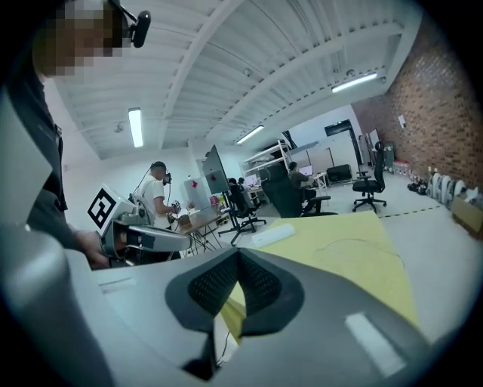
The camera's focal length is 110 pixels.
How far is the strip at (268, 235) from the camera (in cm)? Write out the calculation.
Physical size ≈ 24.0 cm
Edge pixels: (249, 244), (293, 226)
Apparent size = √((293 - 249)² + (244 - 226)²) = 48 px
Distance from the camera = focal length × physical size / apparent size = 110 × 24.0 / 48 = 55.0 cm
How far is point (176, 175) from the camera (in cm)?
300.2
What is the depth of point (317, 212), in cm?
118.5
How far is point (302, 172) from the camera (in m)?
2.411
